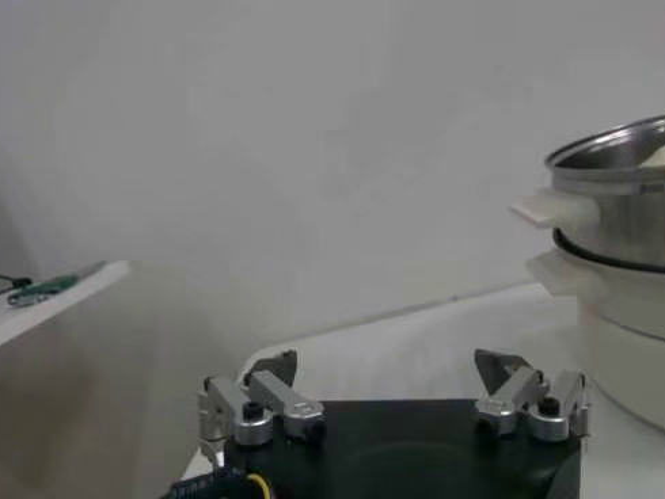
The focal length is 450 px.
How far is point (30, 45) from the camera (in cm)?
66.4
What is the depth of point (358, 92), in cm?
65.3
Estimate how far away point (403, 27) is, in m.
0.625
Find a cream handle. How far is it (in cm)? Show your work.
Pixel: (554, 208)
Edge pixels: (510, 206), (599, 211)
Size in the image = √((599 − 510)² + (211 − 206)²) = 89 px
Real size ≈ 7.6 cm
Distance from the camera = focal length × real size ÷ size in the image = 450 × 7.6 ÷ 89 = 38.4 cm
